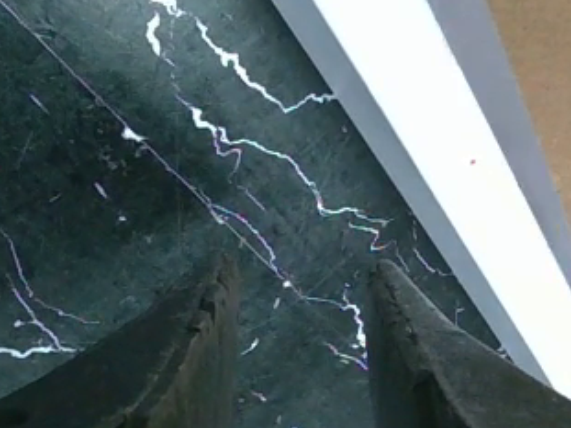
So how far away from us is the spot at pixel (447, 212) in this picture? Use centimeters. about 18.4 centimeters
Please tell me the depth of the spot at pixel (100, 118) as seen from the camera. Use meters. about 0.148 meters
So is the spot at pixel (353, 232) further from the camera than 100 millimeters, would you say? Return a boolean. true
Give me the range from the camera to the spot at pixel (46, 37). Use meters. about 0.136 meters
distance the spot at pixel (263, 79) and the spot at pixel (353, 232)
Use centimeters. about 5.1 centimeters
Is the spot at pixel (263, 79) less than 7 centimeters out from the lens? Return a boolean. false
